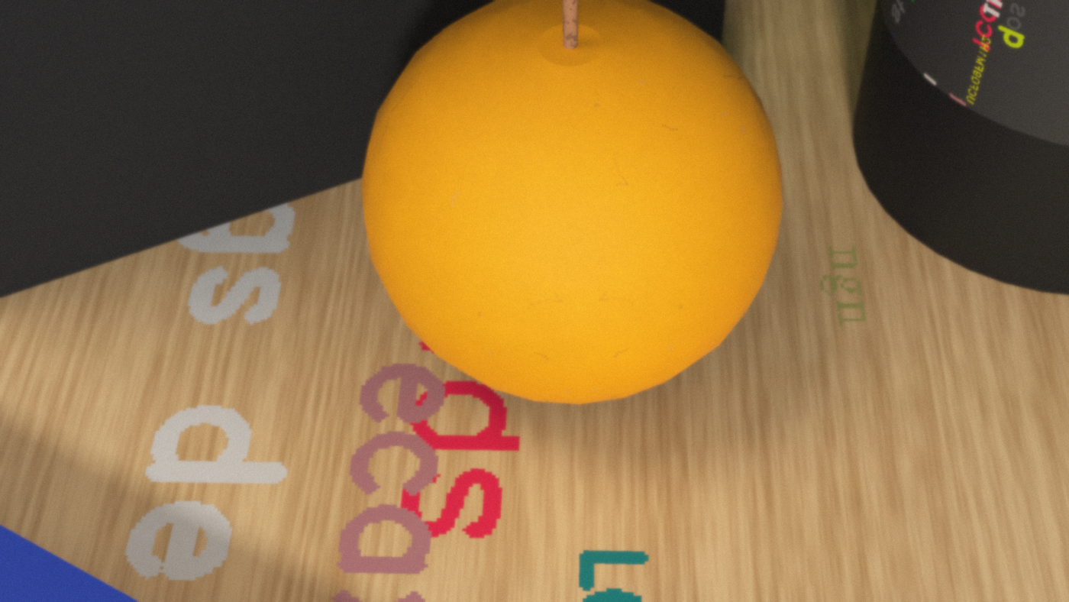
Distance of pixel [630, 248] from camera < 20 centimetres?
no

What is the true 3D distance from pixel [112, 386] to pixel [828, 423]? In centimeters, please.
14.2 centimetres

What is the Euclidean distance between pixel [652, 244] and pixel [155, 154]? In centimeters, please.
11.6 centimetres

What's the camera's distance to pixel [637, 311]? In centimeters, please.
24.1 centimetres

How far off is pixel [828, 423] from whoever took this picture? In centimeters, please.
28.0 centimetres

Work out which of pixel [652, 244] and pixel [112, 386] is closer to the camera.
pixel [652, 244]

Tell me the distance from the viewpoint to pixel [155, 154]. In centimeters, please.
29.7 centimetres

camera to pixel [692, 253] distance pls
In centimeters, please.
24.0 centimetres

